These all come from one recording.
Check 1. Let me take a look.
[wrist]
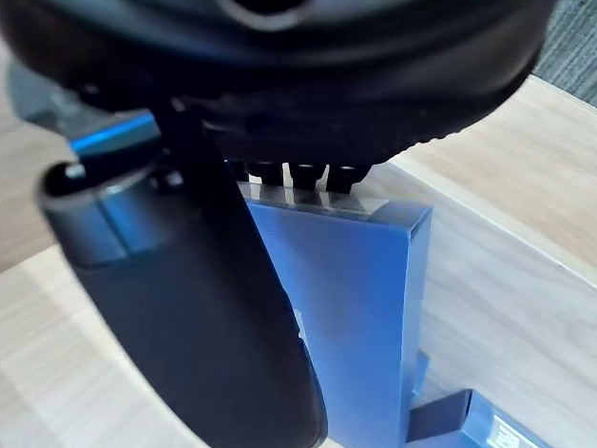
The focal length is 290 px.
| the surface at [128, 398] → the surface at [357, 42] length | 41.4 centimetres |
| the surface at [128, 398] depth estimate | 32.7 centimetres |
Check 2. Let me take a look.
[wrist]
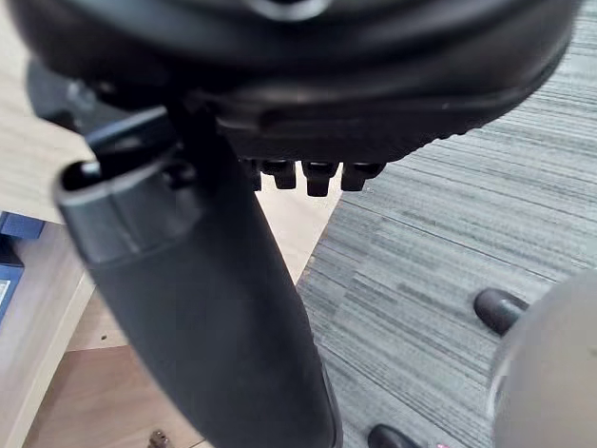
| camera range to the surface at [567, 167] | 49.1 centimetres |
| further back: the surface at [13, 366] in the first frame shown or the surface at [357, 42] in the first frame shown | the surface at [13, 366] in the first frame shown |
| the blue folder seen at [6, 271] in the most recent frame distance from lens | 34.2 centimetres |
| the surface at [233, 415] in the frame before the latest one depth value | 7.3 centimetres |
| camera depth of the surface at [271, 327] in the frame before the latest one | 6.8 centimetres |
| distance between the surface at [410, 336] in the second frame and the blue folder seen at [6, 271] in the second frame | 62.3 centimetres |
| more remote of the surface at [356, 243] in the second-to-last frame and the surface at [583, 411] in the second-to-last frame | the surface at [583, 411] in the second-to-last frame |
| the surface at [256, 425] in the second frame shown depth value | 7.4 centimetres |
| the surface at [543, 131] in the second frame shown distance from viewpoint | 51.6 centimetres |
